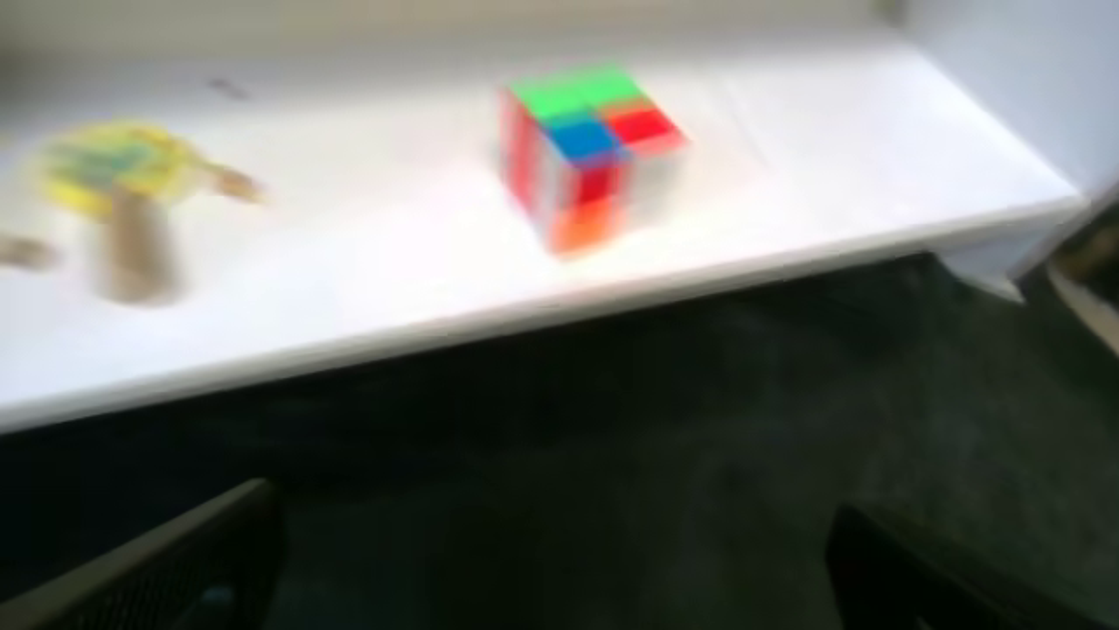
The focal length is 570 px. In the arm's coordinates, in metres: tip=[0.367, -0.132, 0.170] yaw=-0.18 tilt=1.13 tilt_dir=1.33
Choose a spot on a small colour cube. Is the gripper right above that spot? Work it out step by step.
Small colour cube: pixel (591, 140)
Where the gripper would land: (534, 584)
Gap right in the image ~ 0.009 m
Gap up in the image ~ 0.137 m
Image right, in the arm's axes = (cos(yaw), sin(yaw)) = (cos(-0.18), sin(-0.18)) = (0.984, -0.179)
Image up, in the arm's axes = (-sin(yaw), cos(yaw)) = (0.179, 0.984)
Move = gap right * image right + gap up * image up = 0.009 * (0.984, -0.179) + 0.137 * (0.179, 0.984) = (0.033, 0.133) m
Goal = tip + move = (0.367, -0.132) + (0.033, 0.133) = (0.400, 0.001) m
Length of the move = sqrt(0.033**2 + 0.133**2) = 0.137 m
Lined up (within 0.02 m)? 0.137 >= 0.02, so no
